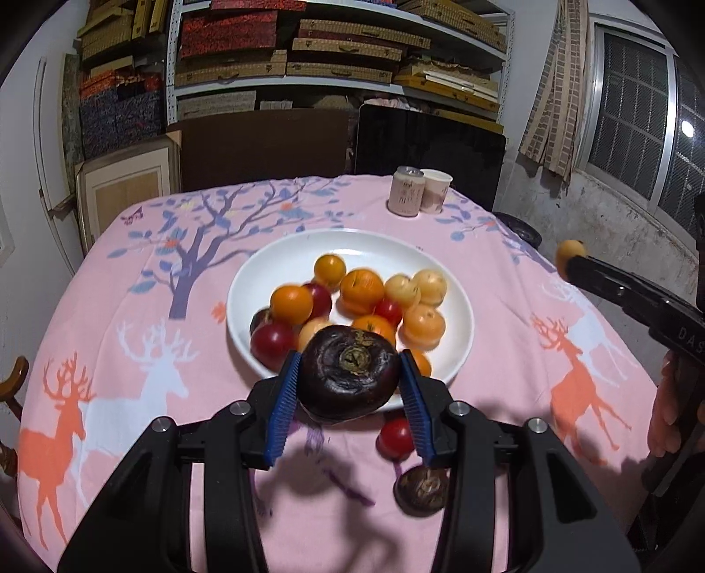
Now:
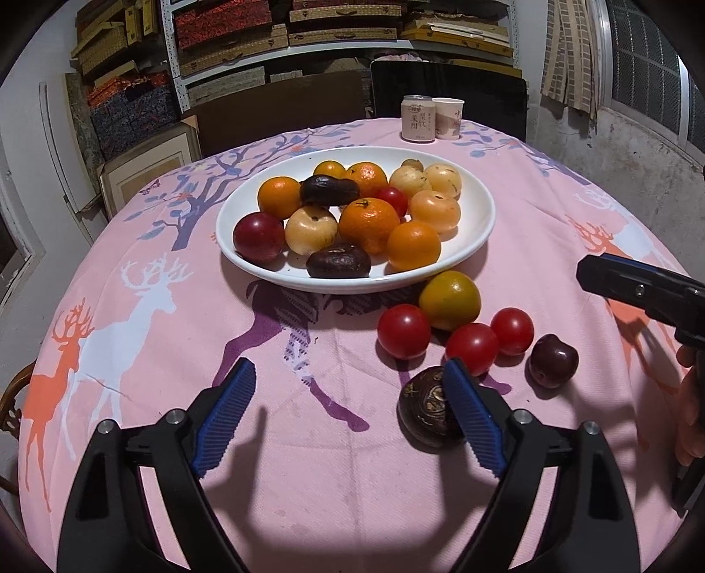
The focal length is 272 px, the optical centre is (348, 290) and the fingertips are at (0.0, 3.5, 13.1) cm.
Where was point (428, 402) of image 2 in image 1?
[419, 490]
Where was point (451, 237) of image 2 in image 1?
[436, 347]
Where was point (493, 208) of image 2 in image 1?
[473, 327]
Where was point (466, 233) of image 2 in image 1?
[449, 348]
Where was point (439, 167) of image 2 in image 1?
[430, 275]
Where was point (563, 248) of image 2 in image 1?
[524, 353]
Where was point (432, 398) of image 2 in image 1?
[421, 488]
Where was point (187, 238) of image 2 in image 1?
[184, 306]
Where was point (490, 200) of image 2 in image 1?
[471, 316]
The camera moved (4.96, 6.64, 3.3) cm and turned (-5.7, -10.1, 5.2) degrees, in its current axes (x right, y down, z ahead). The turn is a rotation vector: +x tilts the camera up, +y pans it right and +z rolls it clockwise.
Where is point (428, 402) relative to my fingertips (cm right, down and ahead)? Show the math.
In image 1: (419, 490)
Lens distortion: too large to triangulate
Estimated depth ≈ 11.4 cm
Right of the camera ≈ 3.7 cm
Down from the camera ≈ 5.1 cm
From the fingertips = (right, down, depth) − fingertips = (3.7, 5.1, 11.4) − (0.0, 3.5, 13.1) = (3.7, 1.6, -1.7) cm
Is that point where the fingertips would close? maybe
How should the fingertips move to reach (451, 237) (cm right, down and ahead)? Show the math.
In image 1: (436, 347)
Lens distortion: too large to triangulate
Estimated depth ≈ 21.2 cm
Right of the camera ≈ 8.6 cm
Down from the camera ≈ -4.4 cm
From the fingertips = (right, down, depth) − fingertips = (8.6, -4.4, 21.2) − (0.0, 3.5, 13.1) = (8.6, -7.9, 8.1) cm
Is that point where the fingertips would close? no
